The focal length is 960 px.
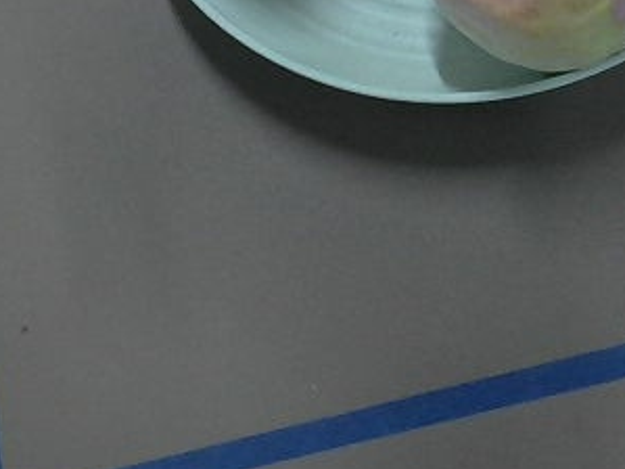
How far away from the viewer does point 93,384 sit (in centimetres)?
33.3

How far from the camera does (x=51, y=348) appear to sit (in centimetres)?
33.8

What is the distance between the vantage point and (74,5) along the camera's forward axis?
13.86 inches

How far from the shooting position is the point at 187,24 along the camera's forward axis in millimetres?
342

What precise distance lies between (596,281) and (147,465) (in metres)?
0.158

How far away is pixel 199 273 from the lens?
331mm

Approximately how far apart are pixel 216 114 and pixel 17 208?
0.261ft

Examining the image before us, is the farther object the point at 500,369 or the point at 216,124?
the point at 216,124

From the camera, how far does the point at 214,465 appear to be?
0.322m

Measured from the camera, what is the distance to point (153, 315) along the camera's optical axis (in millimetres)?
332

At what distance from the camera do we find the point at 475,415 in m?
0.308

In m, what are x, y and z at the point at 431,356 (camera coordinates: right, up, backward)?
(0.038, -0.039, -0.313)

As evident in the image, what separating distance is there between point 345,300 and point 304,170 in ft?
0.151

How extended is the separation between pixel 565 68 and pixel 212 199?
12.7cm

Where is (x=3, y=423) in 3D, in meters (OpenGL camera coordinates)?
(-0.106, -0.065, -0.338)

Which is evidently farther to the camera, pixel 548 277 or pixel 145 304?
pixel 145 304

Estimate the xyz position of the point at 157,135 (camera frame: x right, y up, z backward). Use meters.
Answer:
(-0.055, 0.035, -0.340)

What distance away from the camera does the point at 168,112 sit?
0.340 m

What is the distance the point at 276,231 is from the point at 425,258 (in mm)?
51

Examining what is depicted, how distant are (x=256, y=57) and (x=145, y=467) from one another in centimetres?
14.4

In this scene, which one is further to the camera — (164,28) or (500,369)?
(164,28)
